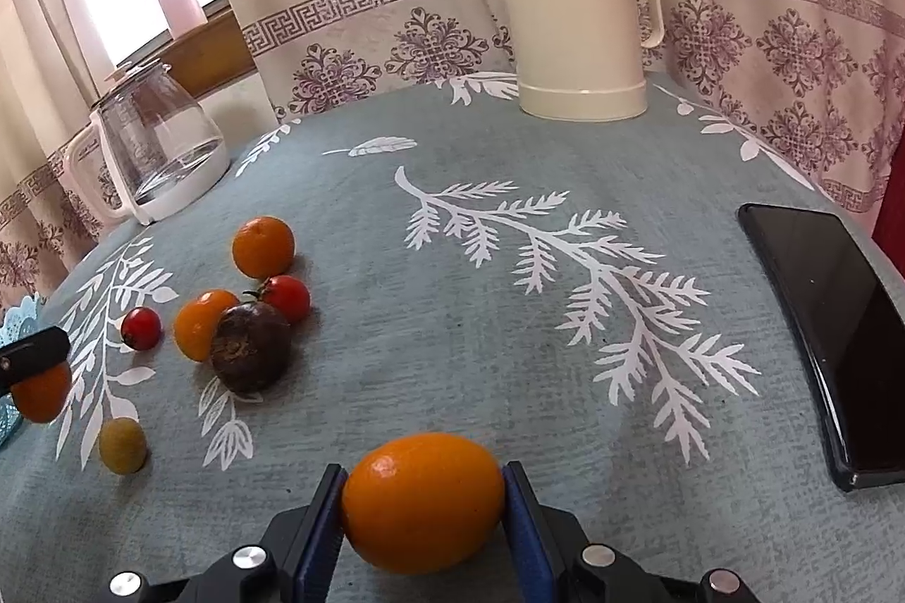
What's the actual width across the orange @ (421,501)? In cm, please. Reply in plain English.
Around 4.1cm across.
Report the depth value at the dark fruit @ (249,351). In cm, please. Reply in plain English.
It's 18.4cm away.
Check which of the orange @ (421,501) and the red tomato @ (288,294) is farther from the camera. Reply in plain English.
Looks like the red tomato.
